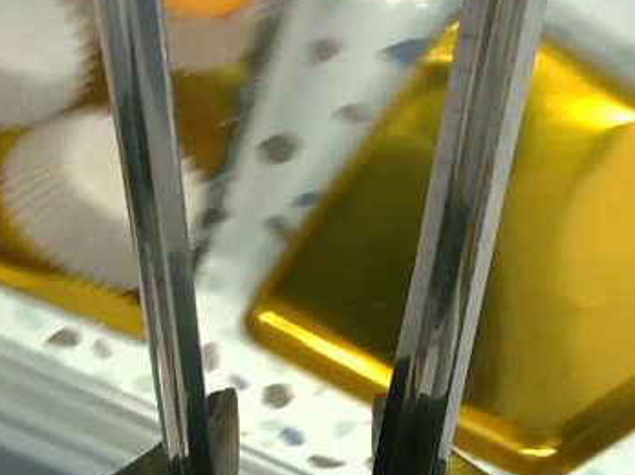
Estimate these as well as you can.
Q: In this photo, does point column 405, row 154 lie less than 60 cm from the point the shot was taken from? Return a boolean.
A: true
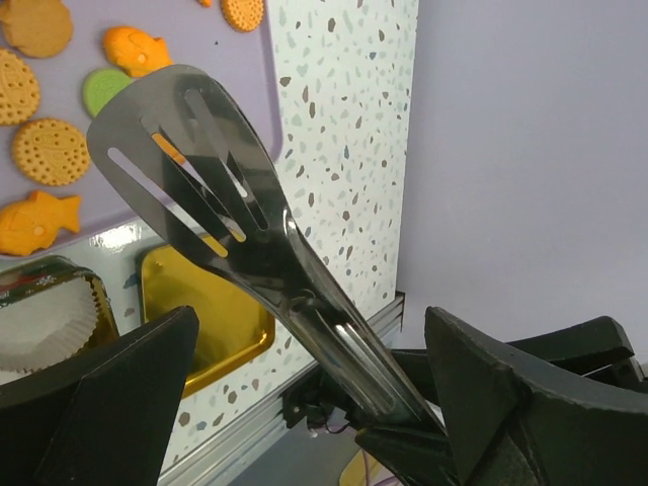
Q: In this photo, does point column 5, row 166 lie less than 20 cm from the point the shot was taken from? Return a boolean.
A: false
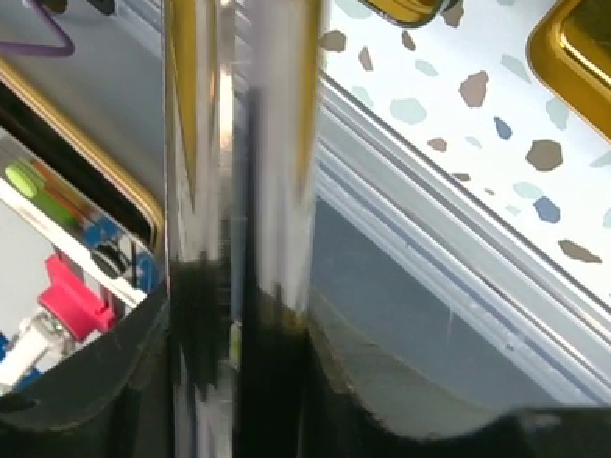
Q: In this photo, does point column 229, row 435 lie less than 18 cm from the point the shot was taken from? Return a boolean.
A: true
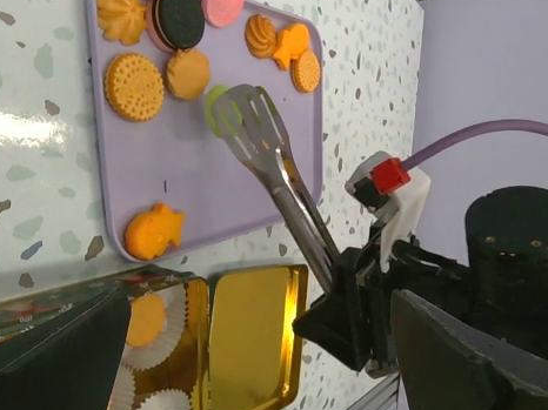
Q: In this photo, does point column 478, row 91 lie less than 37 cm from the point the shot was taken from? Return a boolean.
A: false
